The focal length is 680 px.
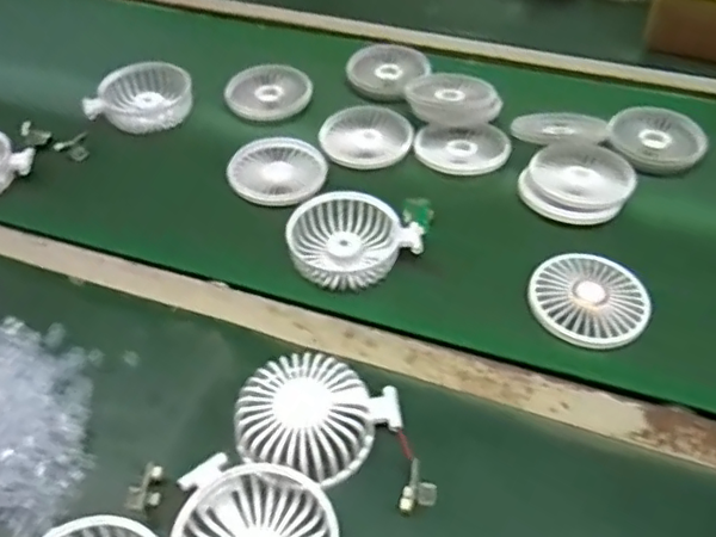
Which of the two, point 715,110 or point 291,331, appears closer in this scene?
point 291,331

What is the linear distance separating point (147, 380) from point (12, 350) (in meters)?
0.103

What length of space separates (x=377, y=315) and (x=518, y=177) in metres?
0.201

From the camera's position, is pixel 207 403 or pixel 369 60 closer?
pixel 207 403

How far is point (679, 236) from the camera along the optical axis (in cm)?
59.0

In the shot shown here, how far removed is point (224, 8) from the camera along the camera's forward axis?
87.7cm

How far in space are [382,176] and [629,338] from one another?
0.259 meters

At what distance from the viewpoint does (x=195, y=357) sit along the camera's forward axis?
1.592 feet

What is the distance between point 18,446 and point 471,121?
48.8cm

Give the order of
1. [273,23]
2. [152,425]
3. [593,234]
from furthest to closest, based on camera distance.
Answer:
[273,23]
[593,234]
[152,425]

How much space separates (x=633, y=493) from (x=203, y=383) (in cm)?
29.1

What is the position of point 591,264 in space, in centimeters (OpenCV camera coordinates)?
(18.8, -0.3, 55.2)

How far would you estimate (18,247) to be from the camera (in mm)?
589

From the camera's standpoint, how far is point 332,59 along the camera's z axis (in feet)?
2.624

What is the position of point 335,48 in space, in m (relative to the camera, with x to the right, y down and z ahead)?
(-0.026, -0.261, 0.809)

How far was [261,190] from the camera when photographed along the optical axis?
0.620 m

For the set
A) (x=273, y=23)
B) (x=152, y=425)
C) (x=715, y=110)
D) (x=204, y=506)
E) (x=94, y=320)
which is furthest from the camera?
(x=273, y=23)

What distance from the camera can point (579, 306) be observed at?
52.4 centimetres

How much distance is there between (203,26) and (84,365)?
513 mm

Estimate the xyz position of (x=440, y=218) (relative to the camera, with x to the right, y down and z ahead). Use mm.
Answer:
(72, -43, 594)

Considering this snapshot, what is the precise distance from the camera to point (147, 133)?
2.228 feet

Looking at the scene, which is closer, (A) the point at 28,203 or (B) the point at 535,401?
(B) the point at 535,401

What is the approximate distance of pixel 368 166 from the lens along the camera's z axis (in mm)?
648
